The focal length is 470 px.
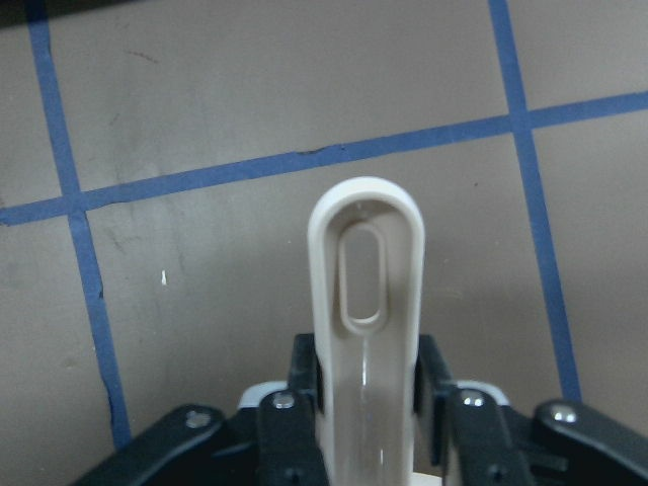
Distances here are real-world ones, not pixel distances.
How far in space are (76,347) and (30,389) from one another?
3.3 cm

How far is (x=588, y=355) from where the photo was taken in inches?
9.76

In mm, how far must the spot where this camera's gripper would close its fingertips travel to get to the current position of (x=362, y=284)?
86

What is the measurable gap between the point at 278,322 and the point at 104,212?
0.109 m

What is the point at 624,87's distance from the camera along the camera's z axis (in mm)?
248

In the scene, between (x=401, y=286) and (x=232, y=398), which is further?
(x=232, y=398)

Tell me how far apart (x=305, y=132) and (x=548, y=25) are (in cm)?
14.0

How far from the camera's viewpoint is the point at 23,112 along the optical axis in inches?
9.85

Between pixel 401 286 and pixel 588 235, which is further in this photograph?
pixel 588 235

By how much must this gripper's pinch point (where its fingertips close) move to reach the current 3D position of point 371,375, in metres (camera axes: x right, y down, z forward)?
(0.002, 0.006, 0.000)

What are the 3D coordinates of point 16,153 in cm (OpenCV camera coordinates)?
(-16.7, -4.7, 25.0)

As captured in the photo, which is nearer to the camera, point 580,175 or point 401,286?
point 401,286

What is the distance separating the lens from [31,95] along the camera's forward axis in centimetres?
25.0

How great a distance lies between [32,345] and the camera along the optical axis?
250 millimetres

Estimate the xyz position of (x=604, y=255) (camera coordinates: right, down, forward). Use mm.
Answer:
(143, 7, 248)

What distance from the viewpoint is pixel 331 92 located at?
249 millimetres

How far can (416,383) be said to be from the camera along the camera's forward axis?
14.5 centimetres

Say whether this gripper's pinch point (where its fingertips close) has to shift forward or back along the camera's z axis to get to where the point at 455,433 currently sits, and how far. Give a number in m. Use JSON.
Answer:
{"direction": "back", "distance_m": 0.060}

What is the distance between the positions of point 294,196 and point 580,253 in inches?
6.03

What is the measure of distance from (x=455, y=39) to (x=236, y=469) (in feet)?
0.755

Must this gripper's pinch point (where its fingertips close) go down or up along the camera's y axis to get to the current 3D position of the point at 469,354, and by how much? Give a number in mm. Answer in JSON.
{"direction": "down", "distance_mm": 21}

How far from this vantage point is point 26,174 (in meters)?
0.250

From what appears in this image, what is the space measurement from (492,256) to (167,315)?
17.4 centimetres

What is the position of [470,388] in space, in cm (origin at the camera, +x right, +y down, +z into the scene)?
(3.3, 3.5, 11.5)

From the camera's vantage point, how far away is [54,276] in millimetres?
250
